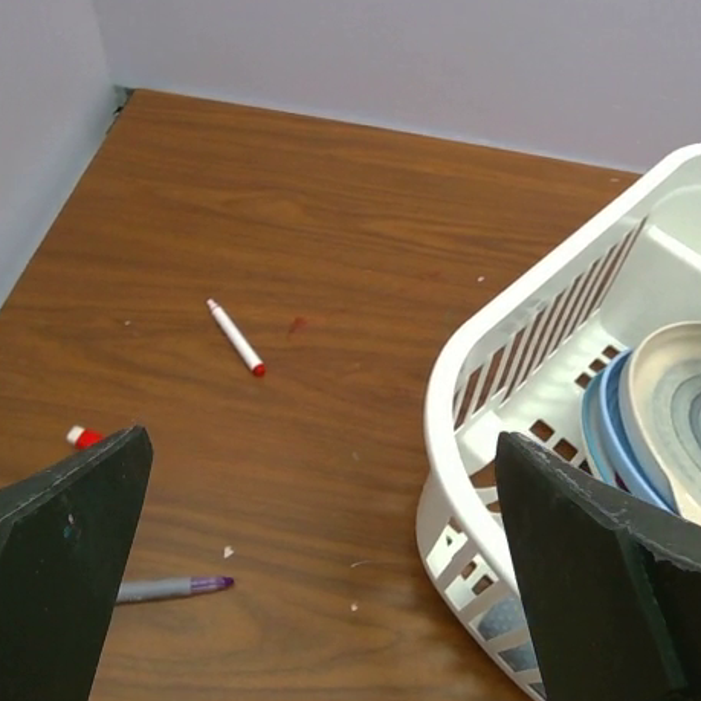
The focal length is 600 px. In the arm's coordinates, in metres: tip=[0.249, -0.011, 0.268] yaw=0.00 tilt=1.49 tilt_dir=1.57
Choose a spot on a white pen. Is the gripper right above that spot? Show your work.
White pen: pixel (229, 329)
Going straight down, the gripper lands at: (294, 650)
Offset right in the picture ≈ -0.064 m
Offset up in the picture ≈ 0.231 m
Picture right, in the arm's axes = (cos(yaw), sin(yaw)) = (cos(0.00), sin(0.00)) = (1.000, 0.000)
Picture up, in the arm's axes = (-sin(yaw), cos(yaw)) = (0.000, 1.000)
Move = offset right × picture right + offset up × picture up = -0.064 × (1.000, 0.000) + 0.231 × (0.000, 1.000) = (-0.064, 0.231) m
Goal = tip + move = (0.249, -0.011) + (-0.064, 0.231) = (0.185, 0.220) m
Distance to move = √((-0.064)² + 0.231²) = 0.240 m
Lined up (within 0.02 m)? 0.240 ≥ 0.02, so no
